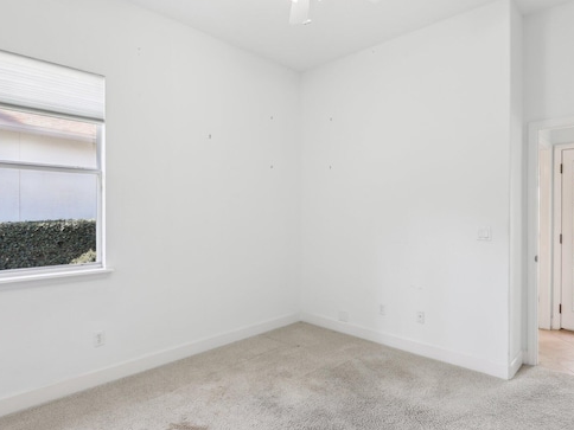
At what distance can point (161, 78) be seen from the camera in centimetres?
346

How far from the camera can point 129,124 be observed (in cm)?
326

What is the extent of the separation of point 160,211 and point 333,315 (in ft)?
7.36

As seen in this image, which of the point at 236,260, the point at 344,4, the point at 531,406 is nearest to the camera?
the point at 531,406

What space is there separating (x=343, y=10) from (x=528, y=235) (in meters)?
2.54

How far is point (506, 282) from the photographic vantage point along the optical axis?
3.05 meters

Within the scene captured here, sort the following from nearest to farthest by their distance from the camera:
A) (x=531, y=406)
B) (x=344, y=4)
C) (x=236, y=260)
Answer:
(x=531, y=406) < (x=344, y=4) < (x=236, y=260)

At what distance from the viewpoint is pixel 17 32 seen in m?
2.70

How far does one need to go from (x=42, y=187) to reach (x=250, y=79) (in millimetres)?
2276

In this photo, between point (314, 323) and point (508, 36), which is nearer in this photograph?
point (508, 36)

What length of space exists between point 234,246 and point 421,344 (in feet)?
6.82

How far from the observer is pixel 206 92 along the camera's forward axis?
3.80 metres

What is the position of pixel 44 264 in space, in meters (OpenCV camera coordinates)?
(-1.77, 0.36, 2.92)

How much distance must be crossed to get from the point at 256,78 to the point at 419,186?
2.10 metres

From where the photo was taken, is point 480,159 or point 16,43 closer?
point 16,43

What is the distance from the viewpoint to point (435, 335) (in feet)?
11.5

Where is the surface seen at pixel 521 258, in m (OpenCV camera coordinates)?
(2.06, 0.38, 3.28)

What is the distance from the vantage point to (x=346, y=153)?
424 centimetres

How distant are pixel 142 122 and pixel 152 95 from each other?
26 centimetres

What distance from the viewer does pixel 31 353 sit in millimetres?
2770

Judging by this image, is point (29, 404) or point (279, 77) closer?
point (29, 404)

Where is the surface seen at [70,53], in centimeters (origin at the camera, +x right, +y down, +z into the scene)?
(-159, -119, 293)

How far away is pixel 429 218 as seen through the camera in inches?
140
